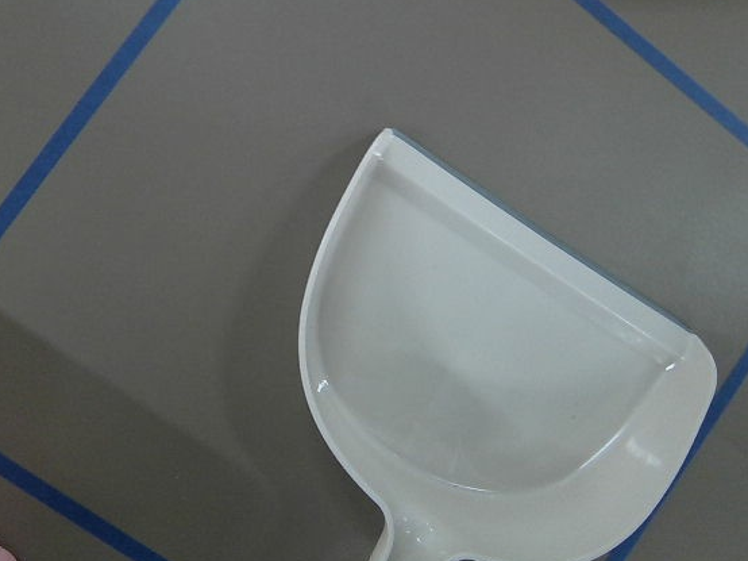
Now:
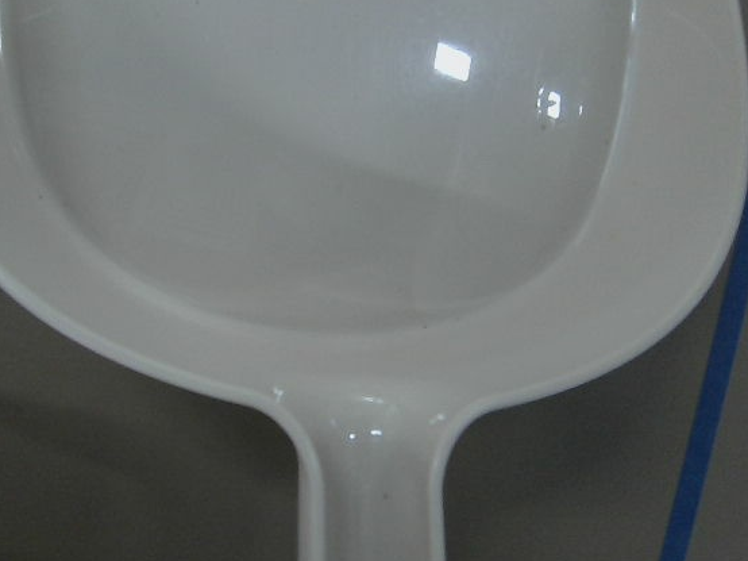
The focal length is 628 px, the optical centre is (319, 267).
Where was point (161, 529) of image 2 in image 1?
[272, 519]
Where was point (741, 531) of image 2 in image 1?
out of view
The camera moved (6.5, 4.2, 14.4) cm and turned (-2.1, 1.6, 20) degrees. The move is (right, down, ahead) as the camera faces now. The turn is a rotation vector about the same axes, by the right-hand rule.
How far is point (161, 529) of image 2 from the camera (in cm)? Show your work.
Match in image 1: (272, 519)
Lens distortion: small
Corrected for the turn = (272, 519) rotated by (2.1, -1.6, -20) degrees = (339, 497)
Shift in x = 339 - 161 = 178 px
Pixels from centre = 339 - 319 = 20 px
Depth = (focal length * move right - pixels from centre * move ahead) / shift = (628 * 6.5 - 20 * 14.4) / 178 = (4082 - 288) / 178 = 3794 / 178 = 21.3 cm
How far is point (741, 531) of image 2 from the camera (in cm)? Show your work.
Match in image 1: out of view, so can't triangulate
Estimated depth: about 24.3 cm
